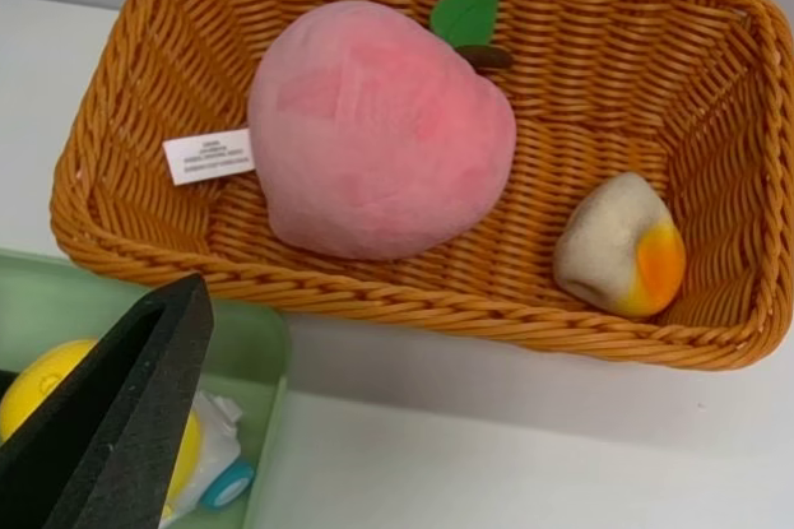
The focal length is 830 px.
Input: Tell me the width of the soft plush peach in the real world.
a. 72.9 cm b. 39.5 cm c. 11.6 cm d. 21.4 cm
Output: c
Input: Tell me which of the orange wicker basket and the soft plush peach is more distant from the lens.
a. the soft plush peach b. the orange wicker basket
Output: b
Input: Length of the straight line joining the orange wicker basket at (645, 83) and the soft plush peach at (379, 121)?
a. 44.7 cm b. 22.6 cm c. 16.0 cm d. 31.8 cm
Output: c
